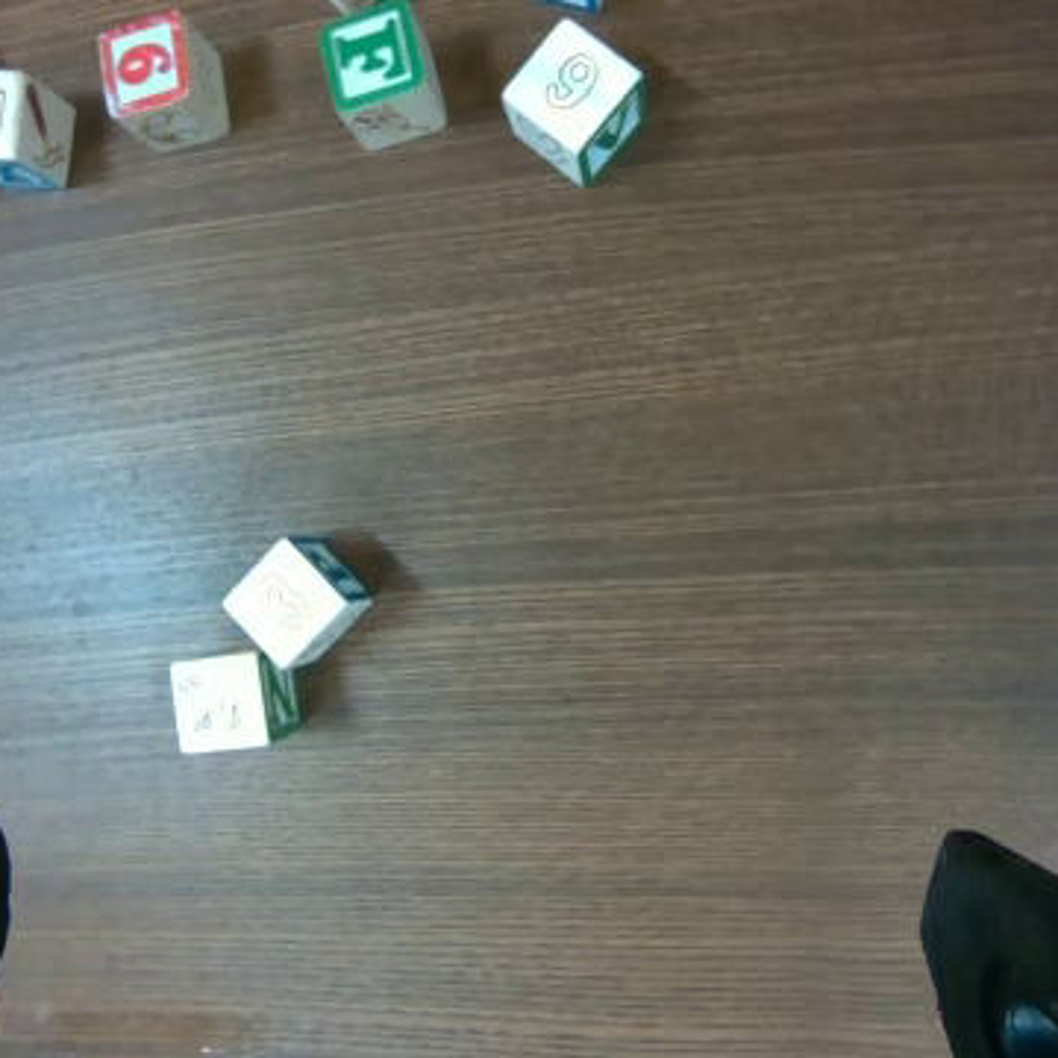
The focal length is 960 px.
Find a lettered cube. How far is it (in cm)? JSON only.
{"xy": [166, 89], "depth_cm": 30.6}
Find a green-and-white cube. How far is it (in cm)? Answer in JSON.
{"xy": [374, 48], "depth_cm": 29.2}
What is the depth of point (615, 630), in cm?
30.4
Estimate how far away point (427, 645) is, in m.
0.316
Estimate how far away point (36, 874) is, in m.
0.343
